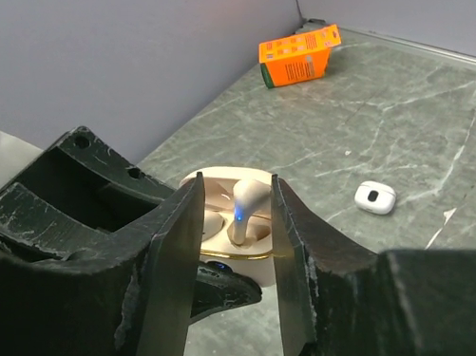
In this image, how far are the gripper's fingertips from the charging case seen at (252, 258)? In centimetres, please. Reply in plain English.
Measured at the fingertips, my distance to the charging case seen at (252, 258) is 3.1 cm.
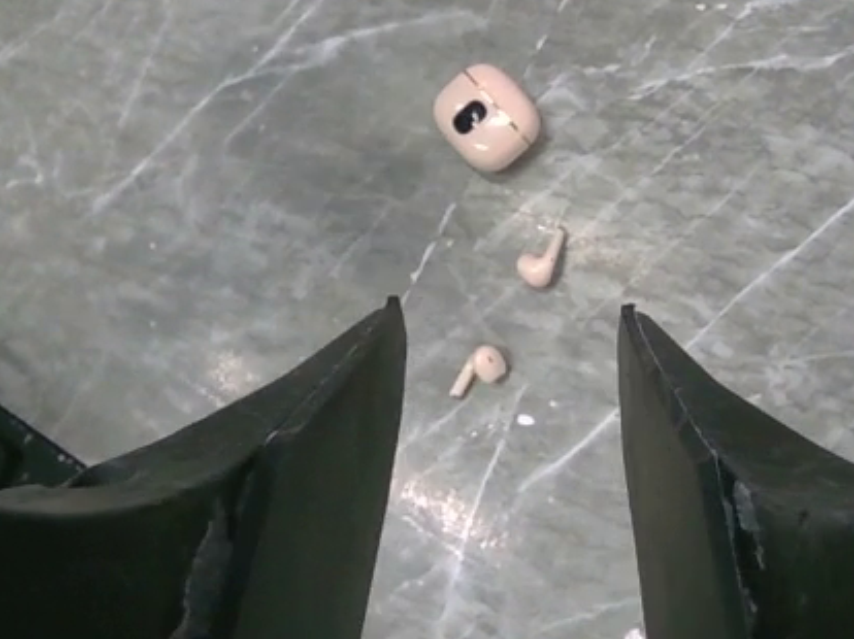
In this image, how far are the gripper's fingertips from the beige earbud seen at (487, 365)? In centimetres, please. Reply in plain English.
Measured at the fingertips, my distance to the beige earbud seen at (487, 365) is 24.2 cm.
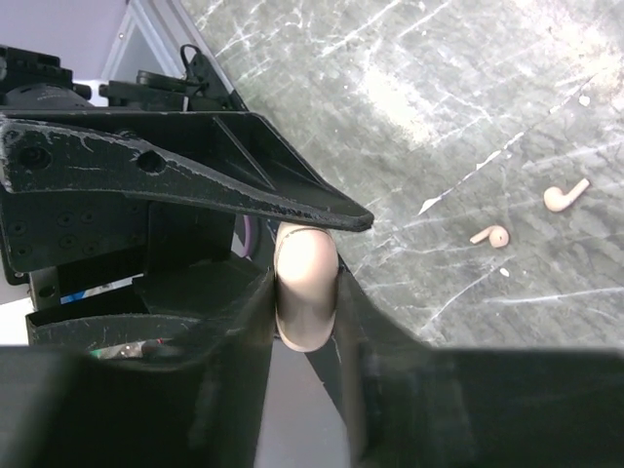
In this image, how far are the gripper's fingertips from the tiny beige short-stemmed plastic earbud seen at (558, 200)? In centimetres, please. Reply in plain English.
Measured at the fingertips, my distance to the tiny beige short-stemmed plastic earbud seen at (558, 200) is 23.1 cm.
